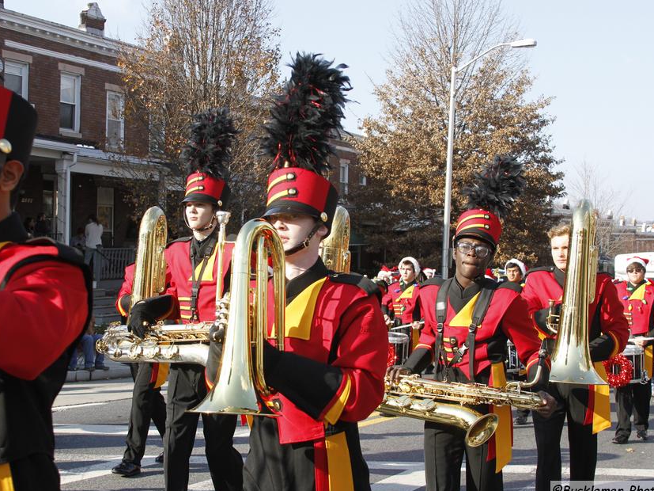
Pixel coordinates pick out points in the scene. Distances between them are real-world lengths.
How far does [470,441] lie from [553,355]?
39.3 inches

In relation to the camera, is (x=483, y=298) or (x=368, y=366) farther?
(x=483, y=298)

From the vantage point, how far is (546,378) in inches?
202

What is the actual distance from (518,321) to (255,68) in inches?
610

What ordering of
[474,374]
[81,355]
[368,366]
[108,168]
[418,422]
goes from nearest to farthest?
[368,366] < [474,374] < [418,422] < [81,355] < [108,168]

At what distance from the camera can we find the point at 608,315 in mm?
6272

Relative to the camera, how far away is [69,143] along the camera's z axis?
22735 millimetres

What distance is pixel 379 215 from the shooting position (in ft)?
107

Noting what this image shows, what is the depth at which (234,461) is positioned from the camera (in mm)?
5315

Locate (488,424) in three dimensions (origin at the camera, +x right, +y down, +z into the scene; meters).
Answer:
(0.95, 1.05, 4.73)

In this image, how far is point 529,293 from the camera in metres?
6.69

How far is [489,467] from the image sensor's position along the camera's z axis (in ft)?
15.8

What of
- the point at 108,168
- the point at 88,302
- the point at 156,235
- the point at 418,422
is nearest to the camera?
the point at 88,302

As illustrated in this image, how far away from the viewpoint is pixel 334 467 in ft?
11.1

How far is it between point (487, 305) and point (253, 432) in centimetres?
219

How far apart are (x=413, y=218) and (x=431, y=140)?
3278 mm

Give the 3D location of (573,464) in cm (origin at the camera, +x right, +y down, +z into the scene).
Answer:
(182, 161, 596)

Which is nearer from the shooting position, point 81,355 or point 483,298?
point 483,298

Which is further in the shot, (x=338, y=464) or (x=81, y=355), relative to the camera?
(x=81, y=355)

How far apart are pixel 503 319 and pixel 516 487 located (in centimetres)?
251

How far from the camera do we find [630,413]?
9.41 meters

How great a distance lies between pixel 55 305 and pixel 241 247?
0.80 meters

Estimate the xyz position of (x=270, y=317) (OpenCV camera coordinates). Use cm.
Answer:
(-25, 32, 354)
